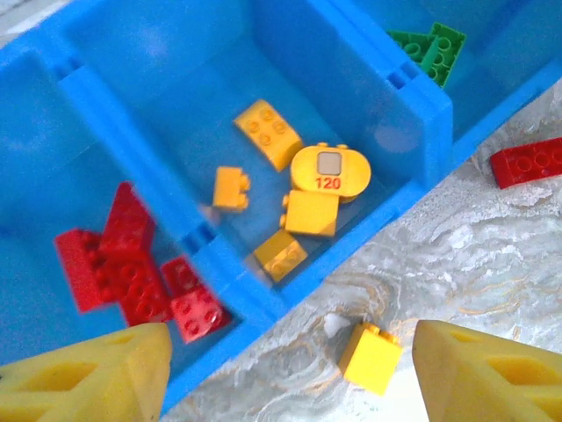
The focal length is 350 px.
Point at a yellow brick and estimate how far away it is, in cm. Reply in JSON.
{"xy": [260, 122], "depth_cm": 29.5}
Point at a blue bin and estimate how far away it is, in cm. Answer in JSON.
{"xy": [90, 69], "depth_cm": 20.6}
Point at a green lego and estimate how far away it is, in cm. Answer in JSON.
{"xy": [420, 46], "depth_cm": 29.9}
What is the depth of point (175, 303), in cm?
24.4
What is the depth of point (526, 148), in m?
0.290
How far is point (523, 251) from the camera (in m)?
0.296
